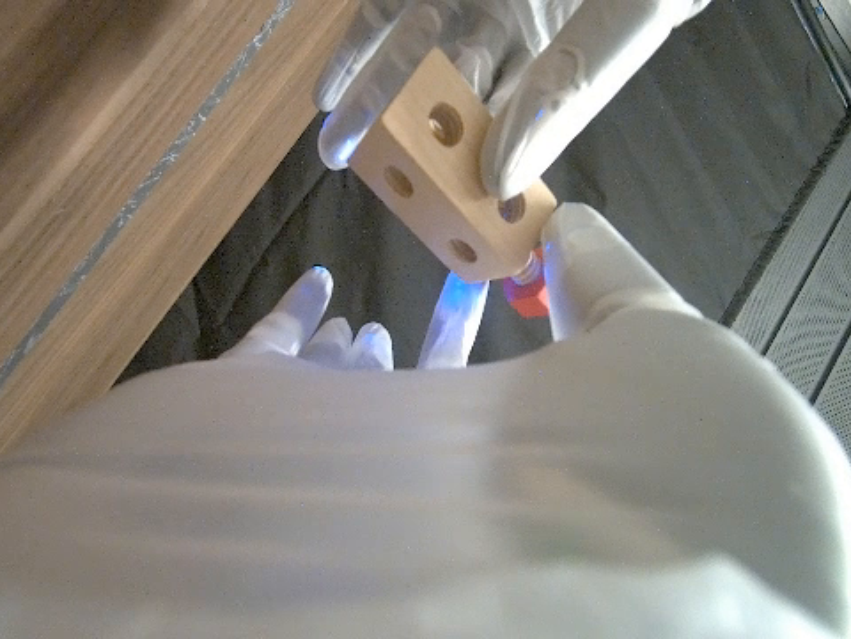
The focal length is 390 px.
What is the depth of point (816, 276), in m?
1.281
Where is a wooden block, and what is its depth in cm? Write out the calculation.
Position in the image: (415, 160)
Endpoints: (390, 105), (532, 247)
Size in pixels = √((532 − 390)² + (247 − 105)²) = 201 px
Real size ≈ 5.9 cm
Distance = focal length × real size / size in pixels = 390 × 5.9 / 201 = 11.4 cm
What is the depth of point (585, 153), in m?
0.688
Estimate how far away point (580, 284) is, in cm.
9.1
